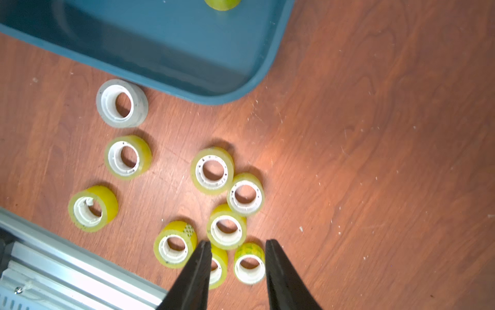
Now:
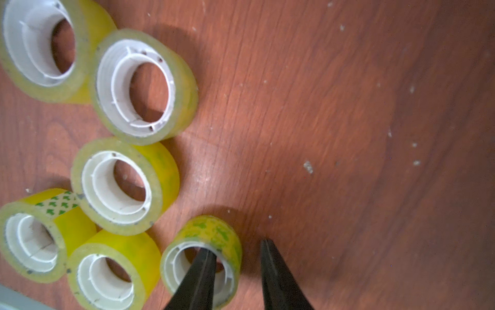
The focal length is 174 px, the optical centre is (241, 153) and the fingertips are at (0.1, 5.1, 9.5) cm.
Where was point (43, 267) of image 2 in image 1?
[173, 260]
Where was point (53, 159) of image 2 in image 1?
[184, 208]
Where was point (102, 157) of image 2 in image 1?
[222, 217]
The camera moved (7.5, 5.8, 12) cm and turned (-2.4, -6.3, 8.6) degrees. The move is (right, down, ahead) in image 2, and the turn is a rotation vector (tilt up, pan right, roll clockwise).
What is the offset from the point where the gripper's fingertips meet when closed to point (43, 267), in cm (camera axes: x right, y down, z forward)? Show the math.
Same point in image 1: (173, 260)
Lens distortion: small
With the camera's turn undone = (173, 260) rotated by (2.4, 6.3, -8.6) degrees = (211, 254)
Shift in x = 211 − 43 = 168 px
Pixels from centre = 211 − 241 = -30 px
Depth = (focal length × move right − pixels from centre × move ahead) / shift = (174 × 7.5 − (-30) × 12) / 168 = (1305 − (-360)) / 168 = 1665 / 168 = 9.9 cm
Right of the camera ≈ -11.3 cm
Down from the camera ≈ 6.1 cm
From the fingertips = (right, down, depth) − fingertips = (-11.3, 6.1, 9.9) − (0.1, 5.1, 9.5) = (-11.4, 1.0, 0.4) cm
Would the fingertips close on that exact spot? no
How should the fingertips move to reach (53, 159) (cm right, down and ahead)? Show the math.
Same point in image 1: (184, 208)
Lens distortion: small
With the camera's turn undone = (184, 208) rotated by (2.4, 6.3, -8.6) degrees = (213, 205)
Shift in x = 213 − 53 = 160 px
Pixels from centre = 213 − 241 = -28 px
Depth = (focal length × move right − pixels from centre × move ahead) / shift = (174 × 7.5 − (-28) × 12) / 160 = (1305 − (-336)) / 160 = 1641 / 160 = 10.3 cm
Right of the camera = (x − centre x) × depth / focal length = (53 − 241) × 10.3 / 174 = -11.1 cm
Down from the camera = (y − centre y) × depth / focal length = (159 − 153) × 10.3 / 174 = 0.4 cm
From the fingertips = (right, down, depth) − fingertips = (-11.1, 0.4, 10.3) − (0.1, 5.1, 9.5) = (-11.2, -4.7, 0.8) cm
Would the fingertips close on that exact spot? no
